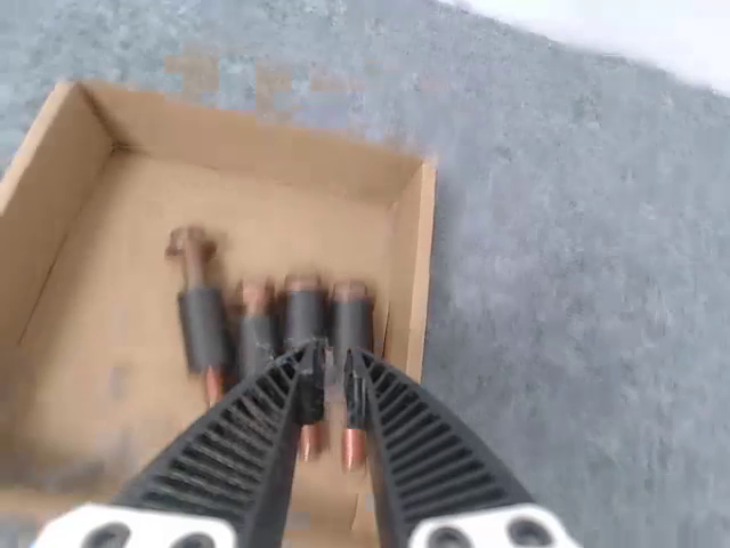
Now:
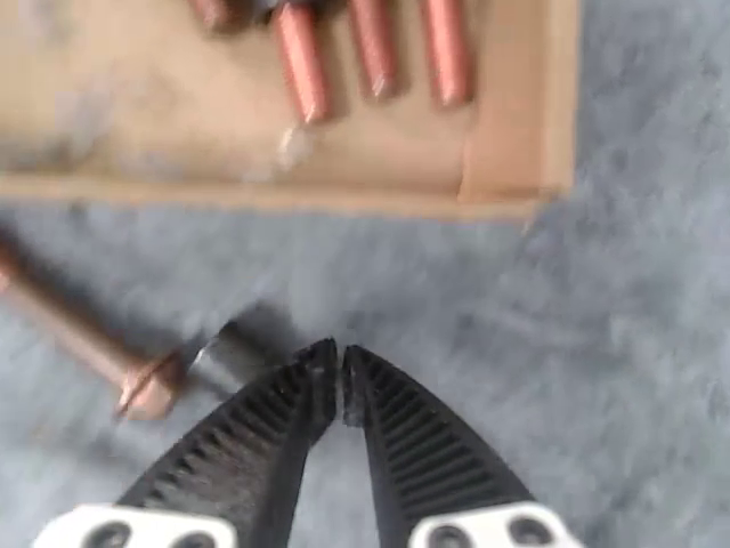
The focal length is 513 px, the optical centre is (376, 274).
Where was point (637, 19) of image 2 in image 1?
[485, 350]
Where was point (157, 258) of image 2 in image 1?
hidden
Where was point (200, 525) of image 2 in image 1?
on the gripper
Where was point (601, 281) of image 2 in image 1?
hidden
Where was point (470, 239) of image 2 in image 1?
hidden
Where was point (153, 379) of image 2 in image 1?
out of view
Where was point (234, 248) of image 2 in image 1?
hidden
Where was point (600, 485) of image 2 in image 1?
out of view
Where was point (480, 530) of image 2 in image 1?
on the gripper
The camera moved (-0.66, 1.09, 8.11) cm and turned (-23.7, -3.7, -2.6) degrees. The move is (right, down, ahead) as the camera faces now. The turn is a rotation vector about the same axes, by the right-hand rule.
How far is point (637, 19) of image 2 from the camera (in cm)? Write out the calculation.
In image 1: (485, 350)
Lens distortion: small
Without the rotation = (485, 350) rotated by (23.7, 3.7, 2.6) degrees = (525, 139)
Parallax in y = 139 - 19 = 120 px
Pixels from centre = 139 - 274 = -135 px
Depth = (focal length · move down - pixels from centre · move ahead) / parallax = (513 · 1.09 - (-135) · 8.11) / 120 = (559.17 - (-1094.85)) / 120 = 1654.02 / 120 = 13.8 cm
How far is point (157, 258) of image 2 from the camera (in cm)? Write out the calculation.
In image 1: hidden, so can't triangulate
Depth by eye ≈ 12.8 cm
